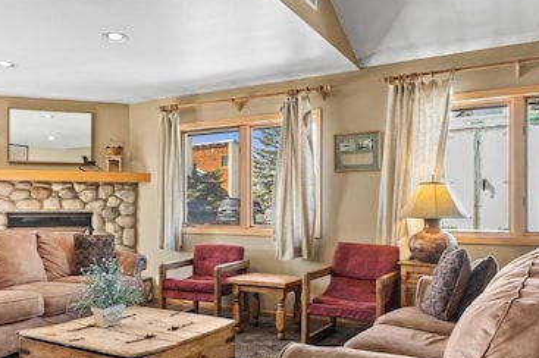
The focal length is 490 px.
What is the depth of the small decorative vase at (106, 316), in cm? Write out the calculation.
Opposite edges: (91, 312), (126, 308)
Physical size ≈ 20.5 cm
Apparent size = √((126 − 91)² + (312 − 308)²) = 35 px
Depth = focal length × physical size / apparent size = 490 × 20.5 / 35 = 287.0 cm
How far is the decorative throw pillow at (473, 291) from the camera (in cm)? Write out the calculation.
Opposite edges: (496, 259), (450, 318)
Physical size ≈ 42.7 cm
Apparent size = √((496 − 450)² + (318 − 259)²) = 75 px
Depth = focal length × physical size / apparent size = 490 × 42.7 / 75 = 279.0 cm
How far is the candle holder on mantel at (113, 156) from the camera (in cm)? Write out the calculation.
Opposite edges: (113, 140), (113, 171)
Physical size ≈ 36.5 cm
Apparent size = 171 − 140 = 31 px
Depth = focal length × physical size / apparent size = 490 × 36.5 / 31 = 576.9 cm
